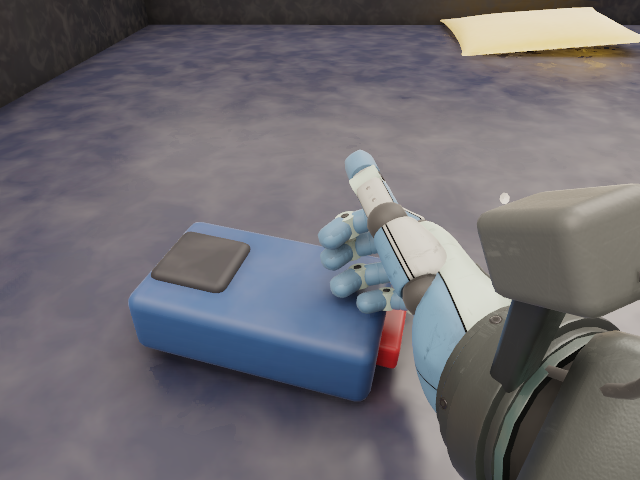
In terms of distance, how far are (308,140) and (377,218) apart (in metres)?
0.399

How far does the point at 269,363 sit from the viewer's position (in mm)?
263

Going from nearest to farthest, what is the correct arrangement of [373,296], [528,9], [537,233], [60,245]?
1. [537,233]
2. [373,296]
3. [60,245]
4. [528,9]

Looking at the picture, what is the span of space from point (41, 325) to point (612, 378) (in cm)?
34.0

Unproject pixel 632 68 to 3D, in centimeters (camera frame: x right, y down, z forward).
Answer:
(56.1, -30.8, 82.4)

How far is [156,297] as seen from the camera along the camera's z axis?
0.267 metres

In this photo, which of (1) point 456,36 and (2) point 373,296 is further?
(1) point 456,36

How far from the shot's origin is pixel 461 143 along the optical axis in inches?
22.22

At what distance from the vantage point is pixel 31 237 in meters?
0.408

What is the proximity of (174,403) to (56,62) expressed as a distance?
78.2 cm

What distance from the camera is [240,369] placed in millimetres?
274

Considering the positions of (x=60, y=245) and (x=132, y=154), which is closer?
(x=60, y=245)

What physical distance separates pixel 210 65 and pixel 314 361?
2.489ft

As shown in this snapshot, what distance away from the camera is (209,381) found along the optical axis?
28.0cm

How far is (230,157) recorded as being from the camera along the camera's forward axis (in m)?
0.538

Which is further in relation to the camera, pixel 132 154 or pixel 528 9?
pixel 528 9

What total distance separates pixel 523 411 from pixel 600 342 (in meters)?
0.030

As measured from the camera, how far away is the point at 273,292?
0.274 m

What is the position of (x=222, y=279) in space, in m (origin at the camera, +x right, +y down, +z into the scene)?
(-0.058, 0.024, 0.275)

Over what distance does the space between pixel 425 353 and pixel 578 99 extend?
0.687 m

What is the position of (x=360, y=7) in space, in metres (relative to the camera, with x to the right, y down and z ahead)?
(0.101, -0.579, 1.142)

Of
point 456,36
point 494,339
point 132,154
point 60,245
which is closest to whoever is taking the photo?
point 494,339

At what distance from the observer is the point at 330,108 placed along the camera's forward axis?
26.36 inches
